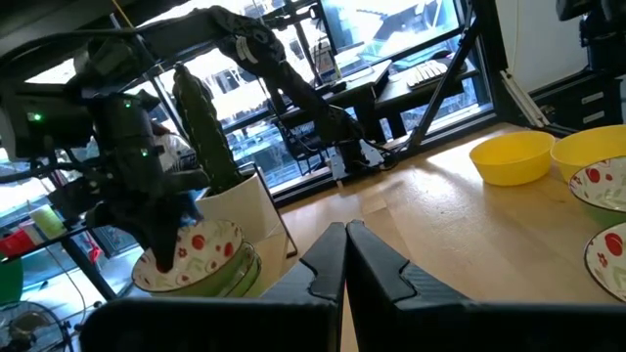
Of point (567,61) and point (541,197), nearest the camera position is point (541,197).
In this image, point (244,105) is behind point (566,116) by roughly 8.4 feet.
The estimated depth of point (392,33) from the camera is 10.2 feet.
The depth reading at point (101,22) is 9.5 feet.
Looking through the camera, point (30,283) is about 10.1 feet away.
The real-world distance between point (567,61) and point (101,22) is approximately 11.7 feet.
